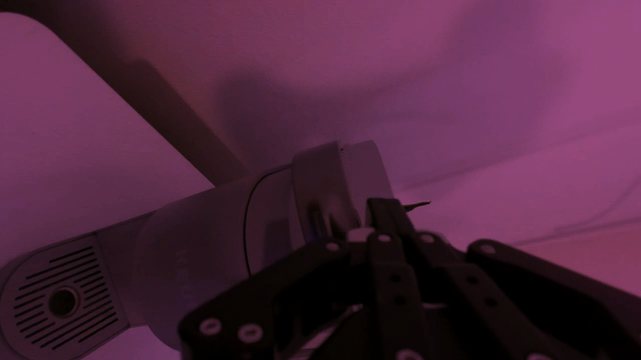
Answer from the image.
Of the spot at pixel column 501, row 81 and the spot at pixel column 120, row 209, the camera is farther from the spot at pixel column 501, row 81.
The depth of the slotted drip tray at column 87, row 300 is 353 millimetres.
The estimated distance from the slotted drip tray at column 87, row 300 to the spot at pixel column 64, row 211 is 96 millimetres.
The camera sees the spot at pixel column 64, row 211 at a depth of 379 millimetres.
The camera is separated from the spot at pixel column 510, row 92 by 678 millimetres.
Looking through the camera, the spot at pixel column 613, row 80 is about 642 millimetres away.
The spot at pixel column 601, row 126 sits 714 millimetres from the camera.
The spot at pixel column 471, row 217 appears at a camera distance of 954 millimetres.
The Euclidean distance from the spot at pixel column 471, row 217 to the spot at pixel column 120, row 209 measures 818 millimetres.
